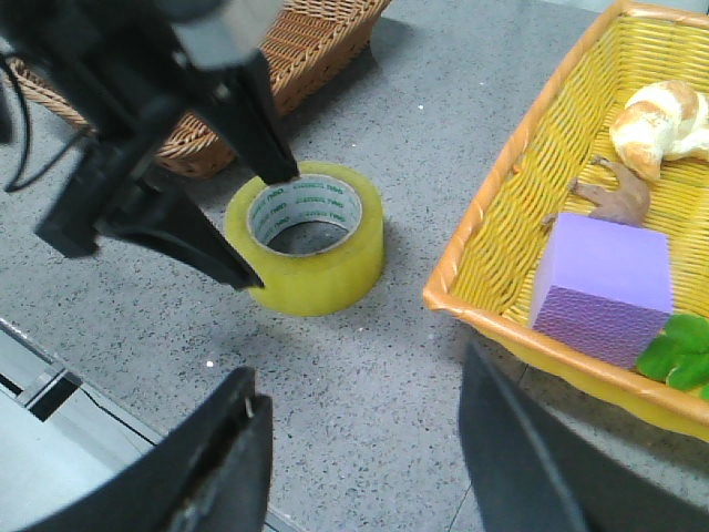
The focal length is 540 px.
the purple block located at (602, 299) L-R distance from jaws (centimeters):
right: 12.6
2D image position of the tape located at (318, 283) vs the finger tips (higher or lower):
higher
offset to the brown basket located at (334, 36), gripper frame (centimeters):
left: 2.2, up: 8.1 and forward: 44.1
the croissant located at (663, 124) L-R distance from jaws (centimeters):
right: 22.9
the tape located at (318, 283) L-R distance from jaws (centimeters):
left: 2.6
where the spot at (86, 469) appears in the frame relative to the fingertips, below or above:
below
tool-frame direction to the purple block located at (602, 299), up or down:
down
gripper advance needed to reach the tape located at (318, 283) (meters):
0.227
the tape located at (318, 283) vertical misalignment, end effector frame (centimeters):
down: 7.2
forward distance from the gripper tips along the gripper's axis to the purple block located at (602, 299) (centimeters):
16.2
